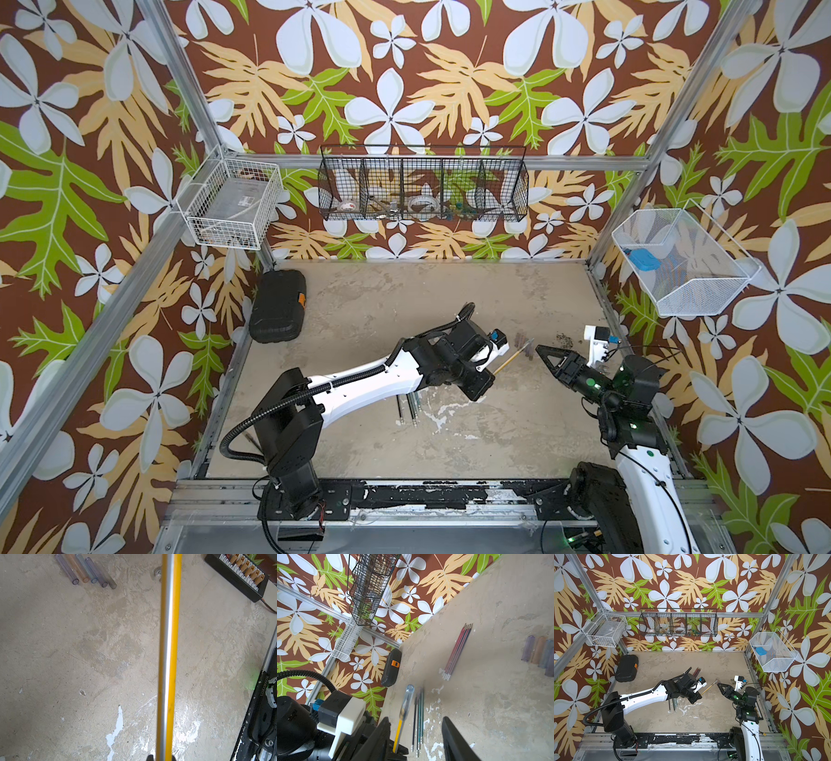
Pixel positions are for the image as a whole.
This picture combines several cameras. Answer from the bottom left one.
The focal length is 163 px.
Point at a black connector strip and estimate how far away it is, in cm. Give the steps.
Position in the image: (236, 568)
Edge pixels: (227, 581), (248, 557)
Size in pixels = sqrt((248 - 227)**2 + (581 - 557)**2) = 32 px
True size ~ 6.9 cm
Depth = focal length * true size / size in pixels = 163 * 6.9 / 32 = 35.1 cm
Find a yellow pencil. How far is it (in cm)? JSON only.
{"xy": [170, 643], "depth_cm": 6.0}
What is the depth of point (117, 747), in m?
0.223
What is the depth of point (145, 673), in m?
0.254
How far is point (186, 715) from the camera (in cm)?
26.2
